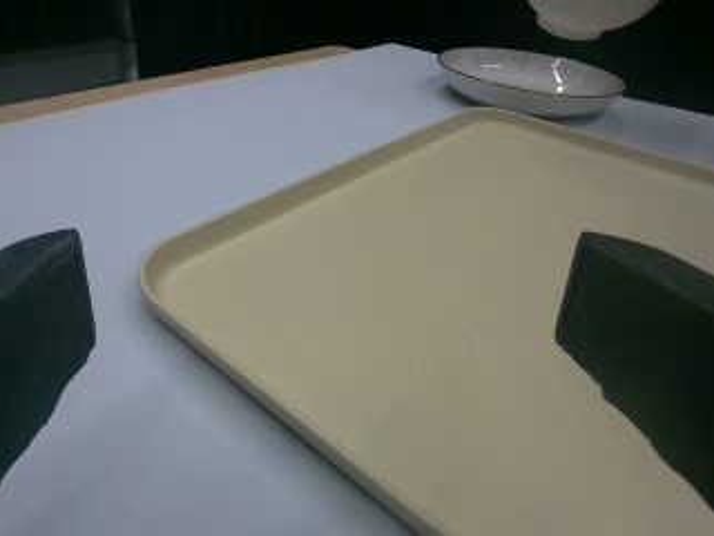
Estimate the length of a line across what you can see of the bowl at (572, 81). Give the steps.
Actual span ≈ 15.4 cm
Edge pixels: (447, 69), (616, 97)
Apparent span = sqrt((616 - 447)^2 + (97 - 69)^2) = 171 px
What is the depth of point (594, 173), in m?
0.363
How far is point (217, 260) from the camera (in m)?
0.243
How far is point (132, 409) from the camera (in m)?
0.173
